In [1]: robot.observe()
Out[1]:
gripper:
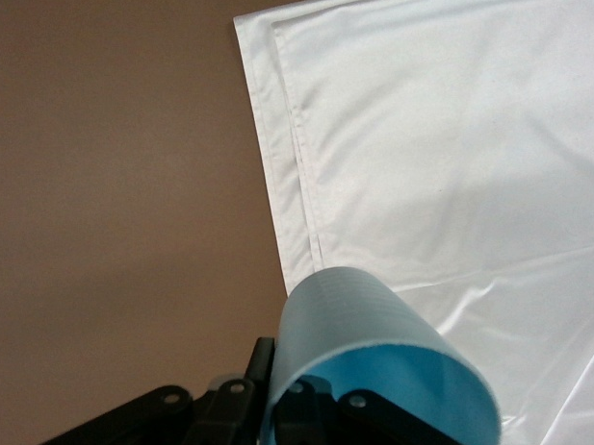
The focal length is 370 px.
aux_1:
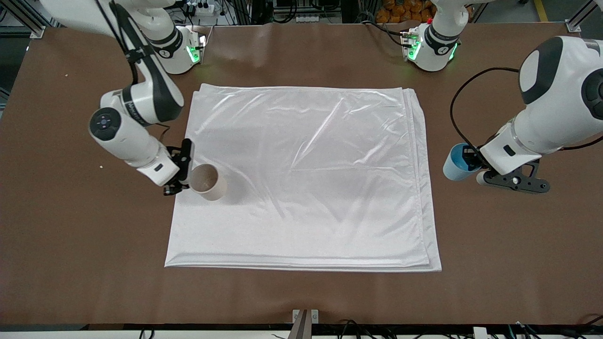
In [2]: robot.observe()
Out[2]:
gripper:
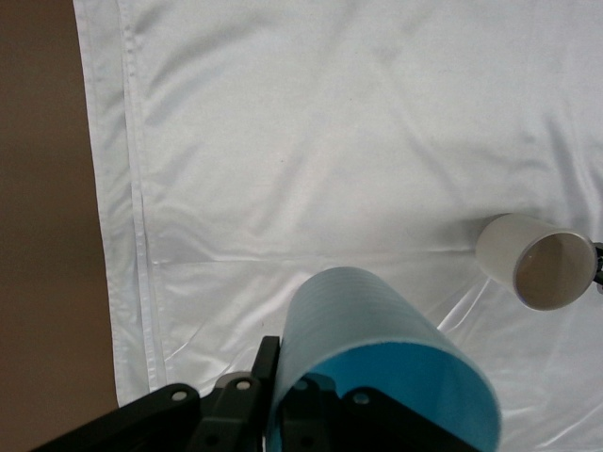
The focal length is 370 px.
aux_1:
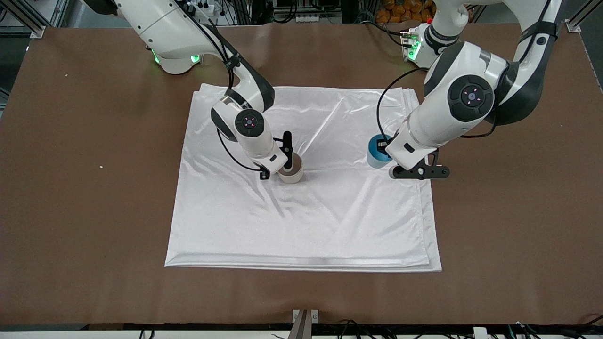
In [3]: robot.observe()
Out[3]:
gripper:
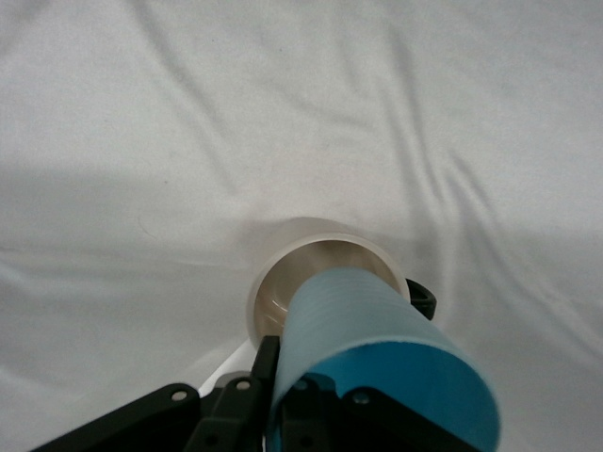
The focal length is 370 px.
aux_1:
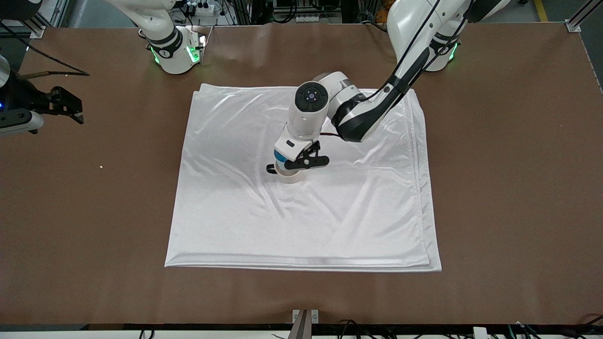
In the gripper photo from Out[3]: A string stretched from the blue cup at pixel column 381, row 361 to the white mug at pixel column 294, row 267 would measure 0.11 metres.
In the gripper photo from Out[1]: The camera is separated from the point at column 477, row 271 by 0.48 metres.
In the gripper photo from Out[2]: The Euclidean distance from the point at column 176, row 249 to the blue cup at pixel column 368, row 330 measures 0.37 metres.
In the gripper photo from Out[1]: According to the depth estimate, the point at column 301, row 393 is 0.11 metres from the camera.
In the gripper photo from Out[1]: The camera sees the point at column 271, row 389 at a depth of 0.12 metres.
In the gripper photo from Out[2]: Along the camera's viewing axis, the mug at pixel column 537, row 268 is 0.42 metres out.
